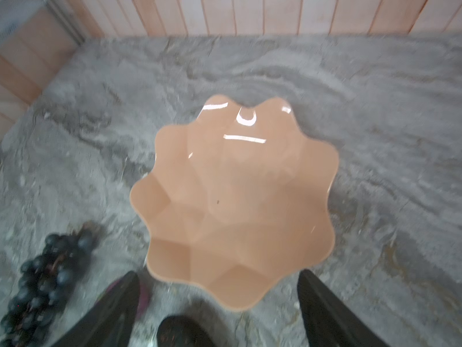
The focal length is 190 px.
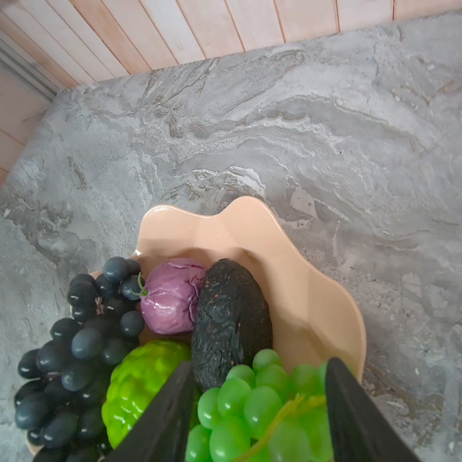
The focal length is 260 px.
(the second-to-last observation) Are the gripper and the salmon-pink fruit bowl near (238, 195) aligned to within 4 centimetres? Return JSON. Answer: {"estimate": false}
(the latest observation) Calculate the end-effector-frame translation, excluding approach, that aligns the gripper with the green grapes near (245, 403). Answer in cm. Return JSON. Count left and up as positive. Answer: {"left_cm": 0.4, "up_cm": -4.0}
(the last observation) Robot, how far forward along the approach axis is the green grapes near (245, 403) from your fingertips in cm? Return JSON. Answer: {"estimate_cm": 1.3}
